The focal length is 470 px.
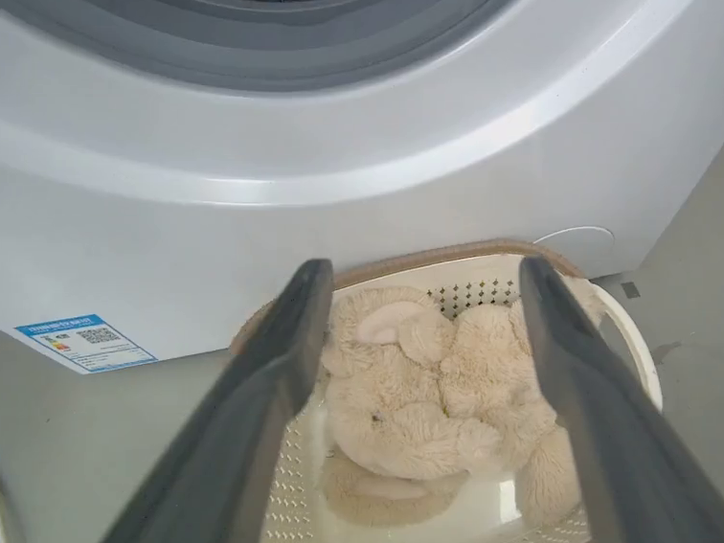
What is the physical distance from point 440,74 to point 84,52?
0.19m

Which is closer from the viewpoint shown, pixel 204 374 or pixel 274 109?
pixel 274 109

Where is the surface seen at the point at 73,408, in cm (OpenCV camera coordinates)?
(-29.9, 14.3, 54.4)

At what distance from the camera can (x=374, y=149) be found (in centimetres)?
32.3

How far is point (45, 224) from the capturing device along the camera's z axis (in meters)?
0.33

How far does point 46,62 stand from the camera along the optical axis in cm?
25.7

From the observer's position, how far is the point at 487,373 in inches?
14.82

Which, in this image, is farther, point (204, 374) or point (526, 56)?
point (204, 374)

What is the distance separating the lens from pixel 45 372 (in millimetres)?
570

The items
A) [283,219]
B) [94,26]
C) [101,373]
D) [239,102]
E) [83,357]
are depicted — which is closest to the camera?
[94,26]

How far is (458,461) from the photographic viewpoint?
1.139ft

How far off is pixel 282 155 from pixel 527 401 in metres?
0.27

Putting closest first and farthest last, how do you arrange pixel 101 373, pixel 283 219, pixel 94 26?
1. pixel 94 26
2. pixel 283 219
3. pixel 101 373

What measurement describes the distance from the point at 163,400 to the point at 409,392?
289 millimetres

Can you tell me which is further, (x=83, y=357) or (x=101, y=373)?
(x=101, y=373)

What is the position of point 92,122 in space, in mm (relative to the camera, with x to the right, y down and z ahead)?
(-155, -87, 289)

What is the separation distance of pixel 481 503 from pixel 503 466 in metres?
0.07

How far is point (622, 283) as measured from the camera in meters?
0.52

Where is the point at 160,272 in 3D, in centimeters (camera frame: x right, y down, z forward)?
(-15.4, 0.0, 38.9)

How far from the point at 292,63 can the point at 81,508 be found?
0.47 m

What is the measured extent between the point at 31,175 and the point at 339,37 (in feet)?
0.64

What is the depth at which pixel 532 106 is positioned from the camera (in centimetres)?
29.2

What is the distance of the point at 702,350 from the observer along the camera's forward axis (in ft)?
1.52
